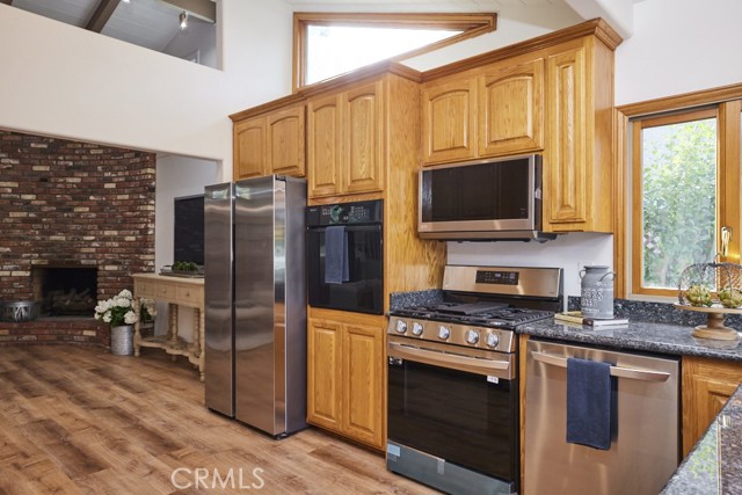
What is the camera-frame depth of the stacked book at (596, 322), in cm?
240.8
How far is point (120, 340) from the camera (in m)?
5.730
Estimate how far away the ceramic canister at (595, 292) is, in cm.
247.5
